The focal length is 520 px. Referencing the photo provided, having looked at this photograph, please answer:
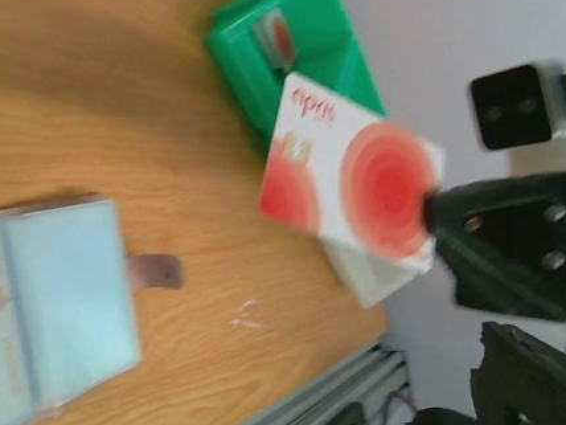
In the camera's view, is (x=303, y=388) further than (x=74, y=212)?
Yes

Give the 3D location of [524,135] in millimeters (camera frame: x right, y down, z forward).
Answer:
(122, -40, 275)

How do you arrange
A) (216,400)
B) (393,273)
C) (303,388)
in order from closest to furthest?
1. (216,400)
2. (303,388)
3. (393,273)

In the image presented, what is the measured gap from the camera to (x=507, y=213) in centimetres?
24.7

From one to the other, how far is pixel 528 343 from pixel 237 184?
1.216 feet

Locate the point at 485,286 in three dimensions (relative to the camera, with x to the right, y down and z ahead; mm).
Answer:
(86, 31, 235)

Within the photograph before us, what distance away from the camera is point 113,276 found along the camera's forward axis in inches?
10.88

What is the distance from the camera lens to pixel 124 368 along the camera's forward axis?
0.280 metres

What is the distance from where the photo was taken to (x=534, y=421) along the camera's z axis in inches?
3.25

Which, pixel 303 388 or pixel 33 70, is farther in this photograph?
pixel 303 388

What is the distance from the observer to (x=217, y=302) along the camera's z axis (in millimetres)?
398

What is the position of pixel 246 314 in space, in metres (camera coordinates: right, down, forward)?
(-0.031, 0.083, 0.433)

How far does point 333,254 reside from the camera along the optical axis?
575 mm

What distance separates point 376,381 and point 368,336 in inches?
2.20

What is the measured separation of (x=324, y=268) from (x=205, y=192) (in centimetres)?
22.9

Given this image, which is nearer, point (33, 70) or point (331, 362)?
point (33, 70)

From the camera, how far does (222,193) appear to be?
16.79 inches

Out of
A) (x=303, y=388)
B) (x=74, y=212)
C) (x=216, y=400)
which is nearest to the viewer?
(x=74, y=212)

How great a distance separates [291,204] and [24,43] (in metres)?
0.190

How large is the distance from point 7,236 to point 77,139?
0.080 metres

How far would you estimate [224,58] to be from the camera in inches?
16.74

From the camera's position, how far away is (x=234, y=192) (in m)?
0.442

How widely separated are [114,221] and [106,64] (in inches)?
4.38
